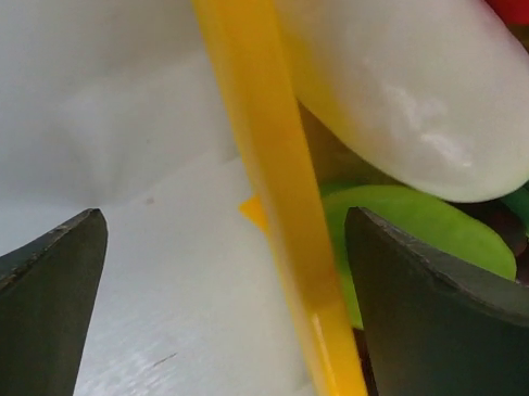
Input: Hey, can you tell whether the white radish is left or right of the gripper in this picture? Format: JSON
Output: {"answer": "right"}
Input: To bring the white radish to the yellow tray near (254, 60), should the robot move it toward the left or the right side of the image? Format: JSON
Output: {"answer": "left"}
